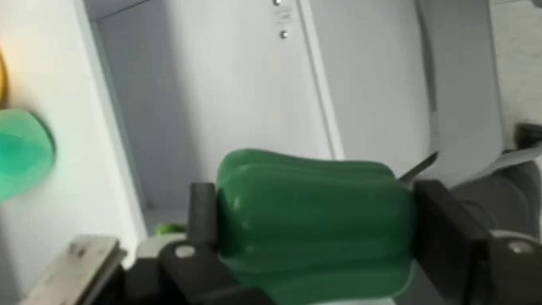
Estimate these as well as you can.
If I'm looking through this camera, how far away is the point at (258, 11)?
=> 55.1 cm
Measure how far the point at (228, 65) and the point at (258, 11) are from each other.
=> 6.7 cm
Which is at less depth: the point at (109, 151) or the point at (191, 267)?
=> the point at (191, 267)
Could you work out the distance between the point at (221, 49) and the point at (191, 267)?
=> 49.1 cm
